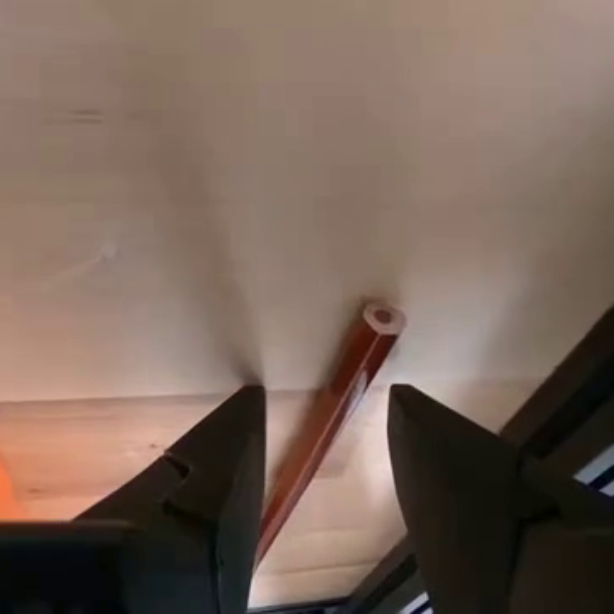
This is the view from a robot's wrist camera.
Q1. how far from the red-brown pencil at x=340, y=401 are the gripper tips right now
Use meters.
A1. 0.006

